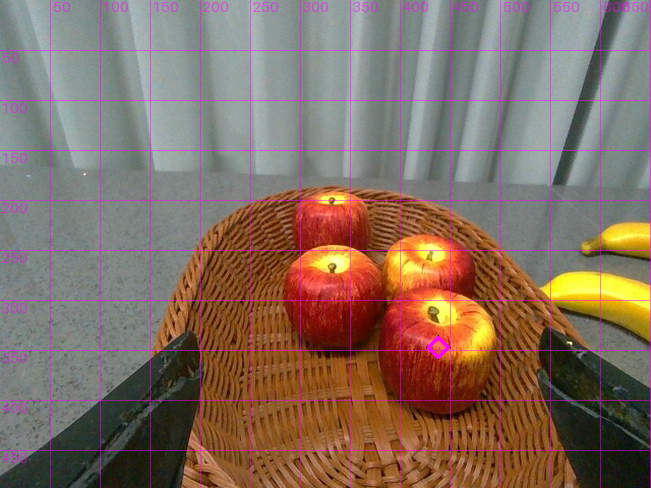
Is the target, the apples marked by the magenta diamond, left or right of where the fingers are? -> right
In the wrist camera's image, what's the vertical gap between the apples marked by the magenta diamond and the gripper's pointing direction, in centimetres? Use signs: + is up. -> -8.4
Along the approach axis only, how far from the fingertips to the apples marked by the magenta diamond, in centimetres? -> 8.4
